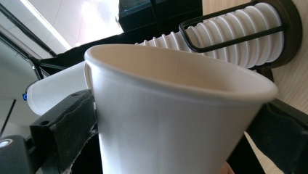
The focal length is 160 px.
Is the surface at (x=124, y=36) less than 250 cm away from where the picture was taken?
Yes.
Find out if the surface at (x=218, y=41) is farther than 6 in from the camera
Yes.
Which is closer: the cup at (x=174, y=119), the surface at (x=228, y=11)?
Between the cup at (x=174, y=119) and the surface at (x=228, y=11), the lens is nearest to the cup at (x=174, y=119).
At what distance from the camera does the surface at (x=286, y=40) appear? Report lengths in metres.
The camera is separated from the surface at (x=286, y=40) by 0.193 m.
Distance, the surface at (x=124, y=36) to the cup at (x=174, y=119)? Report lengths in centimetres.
The real-world distance between the surface at (x=124, y=36) and the cup at (x=174, y=119) is approximately 151.6 cm.
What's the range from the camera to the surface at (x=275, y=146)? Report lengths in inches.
In this image, the depth of the surface at (x=275, y=146) is roughly 2.7 in.
